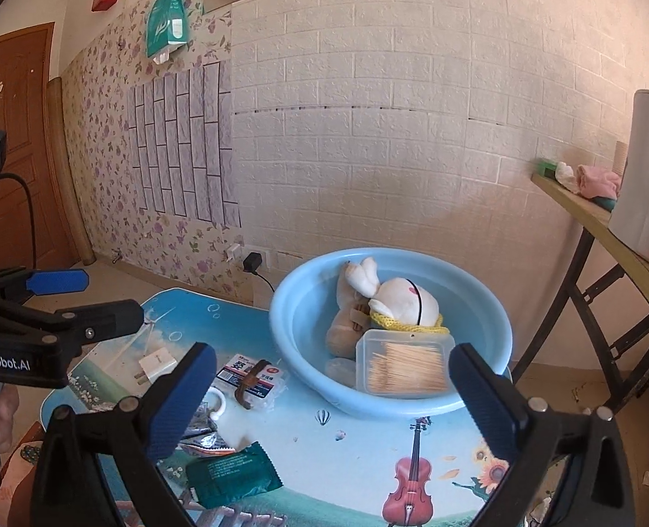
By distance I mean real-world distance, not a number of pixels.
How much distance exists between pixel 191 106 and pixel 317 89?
479 millimetres

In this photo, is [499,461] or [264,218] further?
[264,218]

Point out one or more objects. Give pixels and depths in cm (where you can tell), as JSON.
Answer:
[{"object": "yellow mesh cap", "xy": [405, 322]}, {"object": "white plush rabbit", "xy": [402, 297], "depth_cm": 28.7}, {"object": "tan plush toy", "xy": [345, 324], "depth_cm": 32.1}]

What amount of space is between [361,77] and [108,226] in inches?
66.00

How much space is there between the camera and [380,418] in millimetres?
258

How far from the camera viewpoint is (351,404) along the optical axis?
0.600 ft

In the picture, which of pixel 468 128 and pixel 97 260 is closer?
pixel 468 128

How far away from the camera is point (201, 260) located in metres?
1.144

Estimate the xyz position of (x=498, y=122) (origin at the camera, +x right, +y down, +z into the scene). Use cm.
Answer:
(42.4, -34.7, 52.5)

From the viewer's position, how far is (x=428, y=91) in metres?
0.557

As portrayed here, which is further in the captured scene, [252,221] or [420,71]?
[252,221]

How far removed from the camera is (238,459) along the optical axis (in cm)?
20.6

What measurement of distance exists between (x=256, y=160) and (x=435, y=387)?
80.8 centimetres

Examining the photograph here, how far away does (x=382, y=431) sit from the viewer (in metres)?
0.245

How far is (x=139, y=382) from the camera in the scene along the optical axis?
0.278m

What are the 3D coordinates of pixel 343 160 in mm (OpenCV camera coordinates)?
(49, -281, 729)

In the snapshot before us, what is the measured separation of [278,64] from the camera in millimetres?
641

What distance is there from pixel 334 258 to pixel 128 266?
1.634 m
